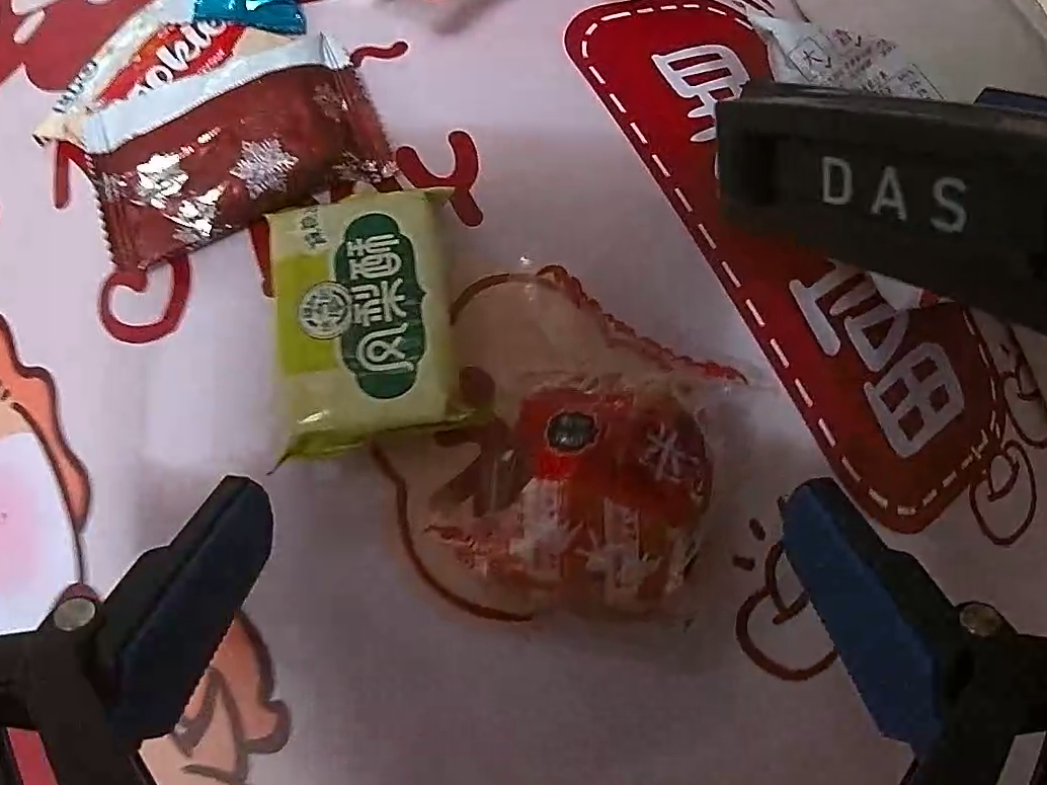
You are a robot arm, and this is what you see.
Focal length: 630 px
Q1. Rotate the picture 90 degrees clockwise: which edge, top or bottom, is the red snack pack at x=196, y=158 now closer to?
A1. top

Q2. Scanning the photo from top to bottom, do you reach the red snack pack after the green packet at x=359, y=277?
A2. no

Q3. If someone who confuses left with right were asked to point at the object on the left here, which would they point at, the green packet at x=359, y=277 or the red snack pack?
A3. the green packet

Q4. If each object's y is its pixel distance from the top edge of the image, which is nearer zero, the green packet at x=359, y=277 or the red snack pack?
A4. the red snack pack

